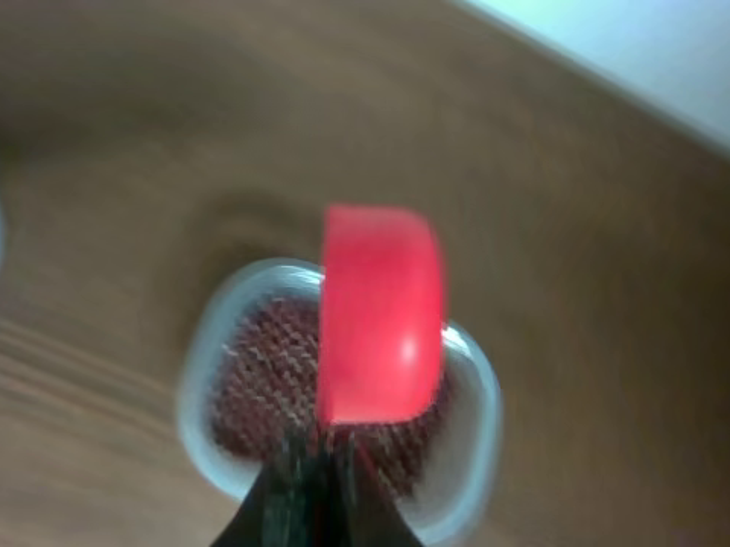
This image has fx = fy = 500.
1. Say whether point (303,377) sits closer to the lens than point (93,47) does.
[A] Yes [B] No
[A] Yes
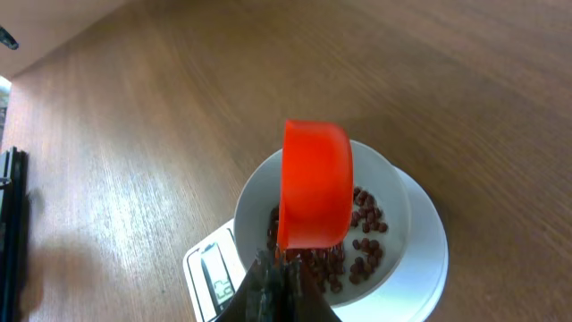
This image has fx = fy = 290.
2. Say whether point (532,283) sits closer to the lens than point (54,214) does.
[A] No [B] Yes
[B] Yes
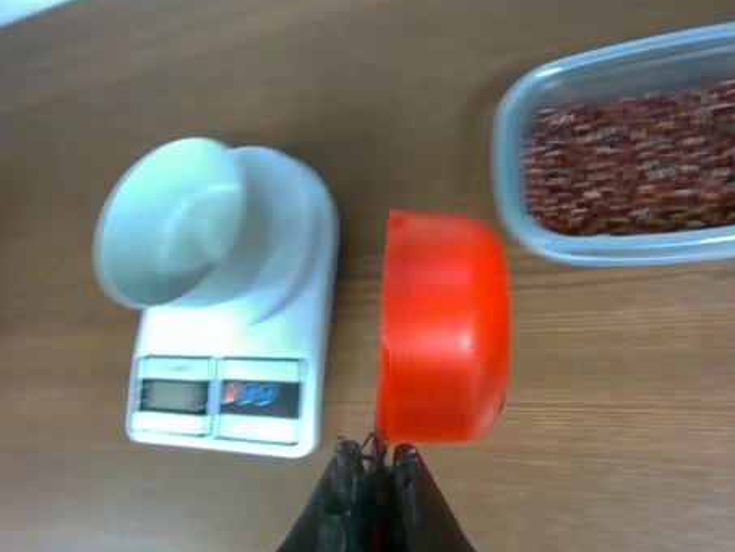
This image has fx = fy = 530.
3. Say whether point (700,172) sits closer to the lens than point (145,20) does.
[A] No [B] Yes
[B] Yes
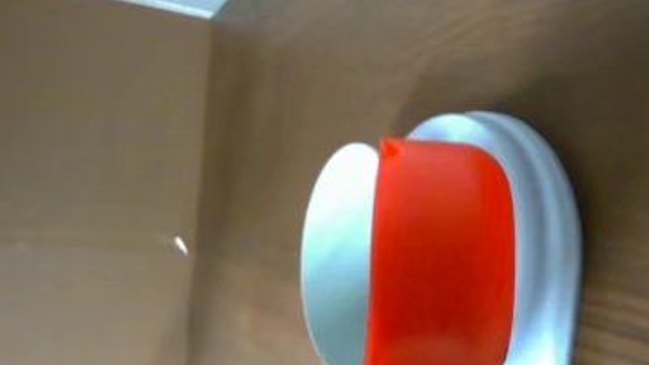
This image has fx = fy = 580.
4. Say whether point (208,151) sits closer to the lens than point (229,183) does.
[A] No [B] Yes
[A] No
